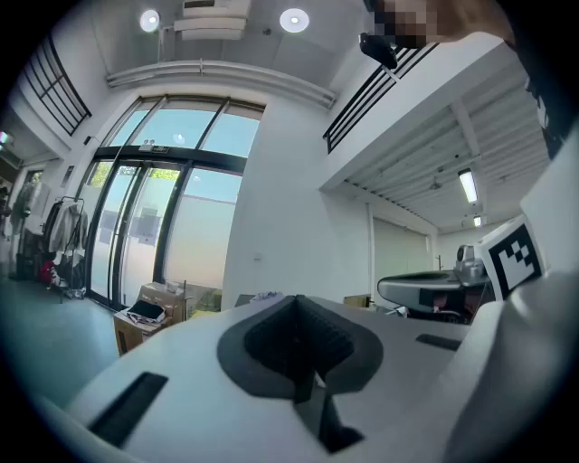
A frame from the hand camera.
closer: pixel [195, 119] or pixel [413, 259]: pixel [195, 119]
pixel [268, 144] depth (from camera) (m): 1.96
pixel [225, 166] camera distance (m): 1.92
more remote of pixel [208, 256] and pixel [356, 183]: pixel [356, 183]
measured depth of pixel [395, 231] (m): 2.93
